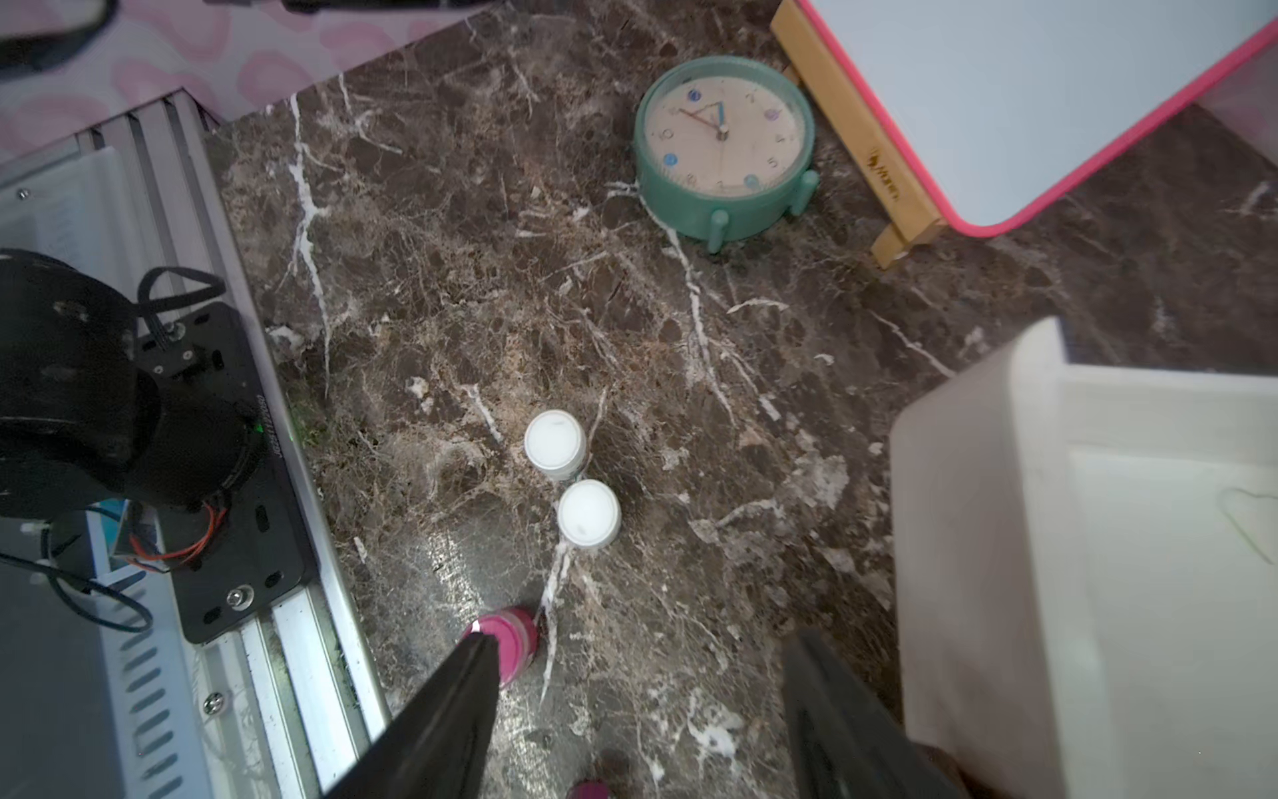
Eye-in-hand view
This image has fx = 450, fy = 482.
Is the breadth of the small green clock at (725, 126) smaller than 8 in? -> Yep
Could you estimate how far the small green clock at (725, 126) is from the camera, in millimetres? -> 311 mm
